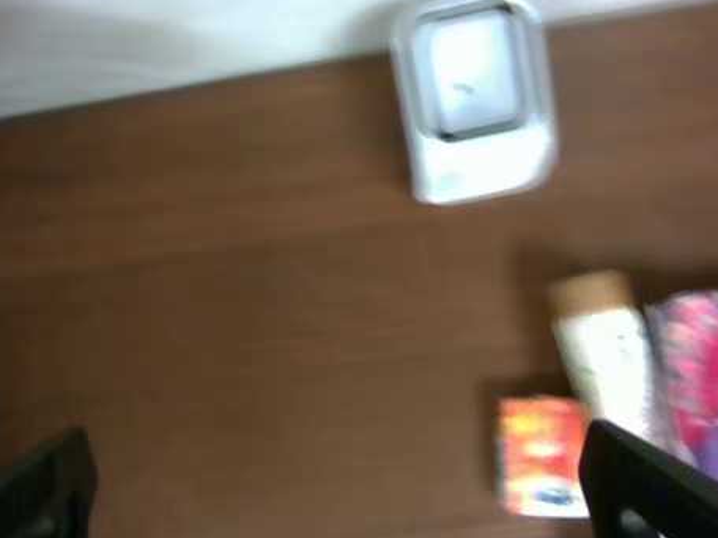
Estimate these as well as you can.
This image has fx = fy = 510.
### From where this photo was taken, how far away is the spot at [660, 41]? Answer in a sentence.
Its depth is about 41.8 cm.

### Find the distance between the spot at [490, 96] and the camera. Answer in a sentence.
It's 34.3 cm away.

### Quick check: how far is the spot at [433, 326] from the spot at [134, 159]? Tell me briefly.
Close to 28.9 cm.

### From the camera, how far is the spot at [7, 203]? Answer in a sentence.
Its depth is about 43.6 cm.

